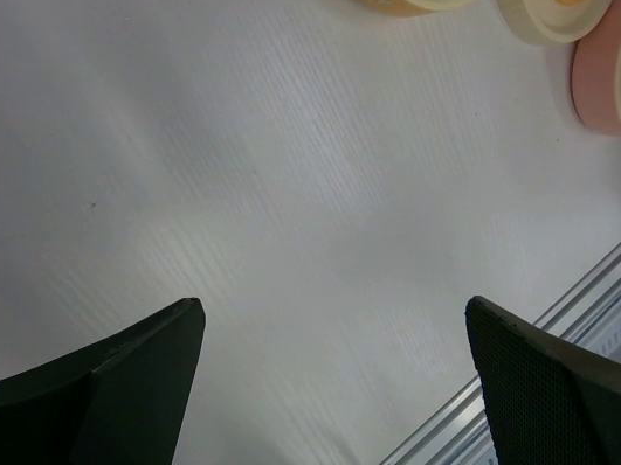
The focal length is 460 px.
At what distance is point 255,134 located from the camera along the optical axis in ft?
0.847

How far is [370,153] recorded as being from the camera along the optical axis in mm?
296

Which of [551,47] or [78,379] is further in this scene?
[551,47]

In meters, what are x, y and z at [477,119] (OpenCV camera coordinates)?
(0.123, -0.083, 0.333)

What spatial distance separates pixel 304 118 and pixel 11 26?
143 millimetres

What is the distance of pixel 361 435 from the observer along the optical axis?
357 mm

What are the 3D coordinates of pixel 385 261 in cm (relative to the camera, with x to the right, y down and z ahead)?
(5.4, 2.1, 32.4)

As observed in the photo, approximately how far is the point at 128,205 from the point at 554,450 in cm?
21.4

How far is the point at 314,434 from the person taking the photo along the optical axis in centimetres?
33.3

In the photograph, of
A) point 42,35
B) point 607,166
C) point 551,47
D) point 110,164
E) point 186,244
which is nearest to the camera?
point 42,35

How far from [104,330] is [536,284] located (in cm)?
36.5

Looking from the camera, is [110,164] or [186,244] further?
[186,244]

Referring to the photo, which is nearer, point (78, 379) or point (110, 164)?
point (78, 379)

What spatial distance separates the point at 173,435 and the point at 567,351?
10.2cm

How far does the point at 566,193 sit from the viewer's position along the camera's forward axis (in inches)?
15.94

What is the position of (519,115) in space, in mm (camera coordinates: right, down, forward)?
(164, -92, 352)

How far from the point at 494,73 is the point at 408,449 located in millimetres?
315

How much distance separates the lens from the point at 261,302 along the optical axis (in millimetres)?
285

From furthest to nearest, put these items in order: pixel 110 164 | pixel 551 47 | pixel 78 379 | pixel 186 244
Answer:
1. pixel 551 47
2. pixel 186 244
3. pixel 110 164
4. pixel 78 379

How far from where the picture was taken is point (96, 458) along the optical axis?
8.5cm

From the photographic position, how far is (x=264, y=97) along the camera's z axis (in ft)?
0.839

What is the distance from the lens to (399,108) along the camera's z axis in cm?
29.9

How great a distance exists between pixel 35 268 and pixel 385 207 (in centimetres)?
20.7
